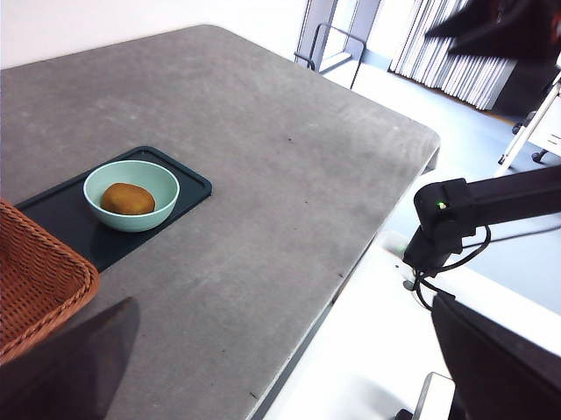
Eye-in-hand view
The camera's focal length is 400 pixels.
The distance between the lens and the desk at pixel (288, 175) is 0.740 meters.
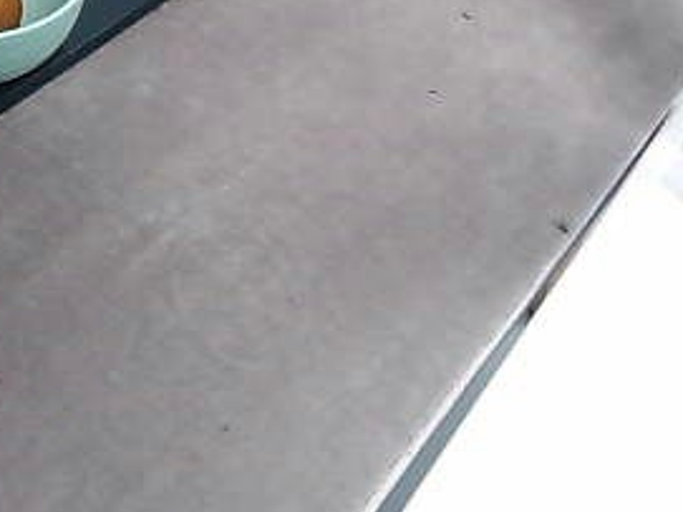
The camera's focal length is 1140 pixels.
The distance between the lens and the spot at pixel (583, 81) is 0.648 meters.
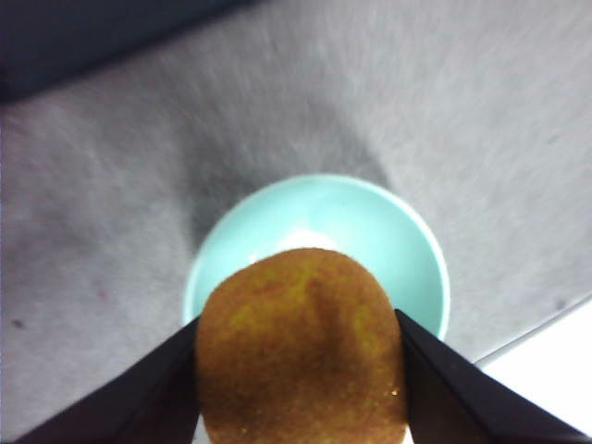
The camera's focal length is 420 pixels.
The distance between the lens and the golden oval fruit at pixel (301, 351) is 0.088 meters.
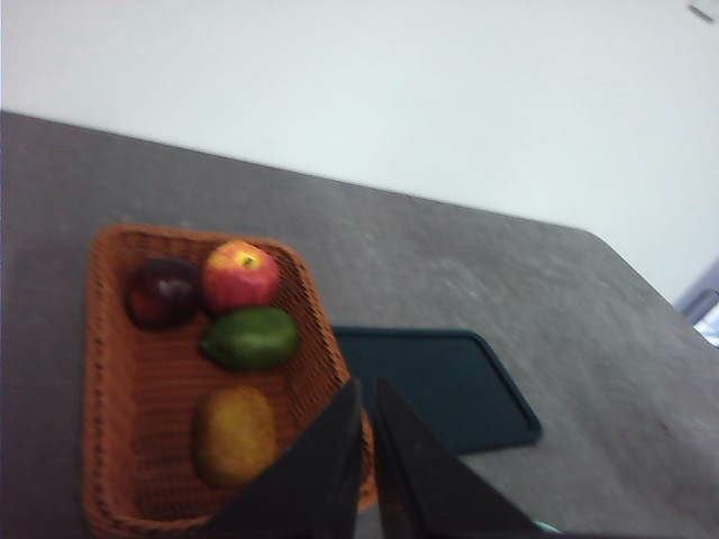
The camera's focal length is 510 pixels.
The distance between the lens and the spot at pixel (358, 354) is 0.546 meters.
